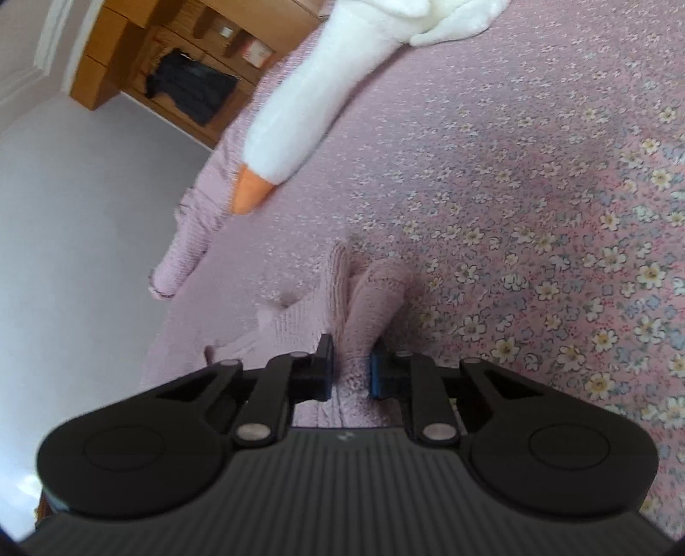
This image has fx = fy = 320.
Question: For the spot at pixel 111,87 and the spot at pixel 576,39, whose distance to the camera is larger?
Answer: spot at pixel 111,87

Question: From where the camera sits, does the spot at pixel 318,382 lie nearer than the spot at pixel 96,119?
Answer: Yes

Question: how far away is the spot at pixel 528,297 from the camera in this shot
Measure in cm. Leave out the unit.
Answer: 12.2

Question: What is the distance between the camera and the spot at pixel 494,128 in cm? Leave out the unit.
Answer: 19.4

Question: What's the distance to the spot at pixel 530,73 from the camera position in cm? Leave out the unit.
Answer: 18.7

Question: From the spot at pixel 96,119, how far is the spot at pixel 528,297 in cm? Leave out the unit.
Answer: 370.7

